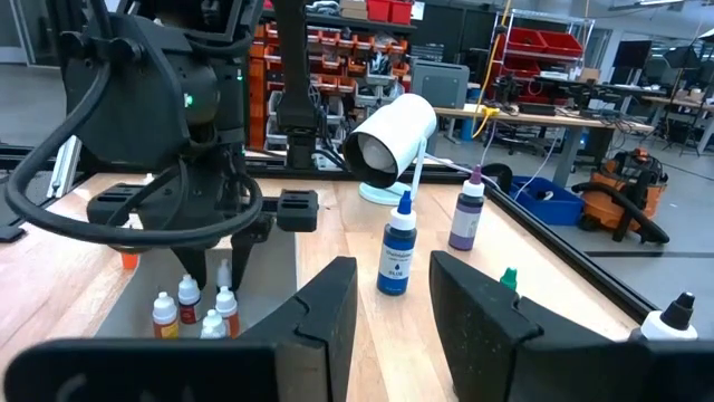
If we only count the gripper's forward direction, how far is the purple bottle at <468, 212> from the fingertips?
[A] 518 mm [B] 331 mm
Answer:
B
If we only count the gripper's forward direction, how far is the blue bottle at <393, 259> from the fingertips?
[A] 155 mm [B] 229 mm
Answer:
B
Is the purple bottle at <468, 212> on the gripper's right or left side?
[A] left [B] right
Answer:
B
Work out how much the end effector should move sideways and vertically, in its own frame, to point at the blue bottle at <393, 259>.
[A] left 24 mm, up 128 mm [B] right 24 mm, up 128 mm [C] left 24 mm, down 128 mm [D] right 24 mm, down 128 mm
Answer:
D
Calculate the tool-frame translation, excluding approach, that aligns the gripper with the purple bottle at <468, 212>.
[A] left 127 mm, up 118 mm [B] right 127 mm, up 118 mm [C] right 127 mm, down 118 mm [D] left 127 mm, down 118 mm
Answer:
C
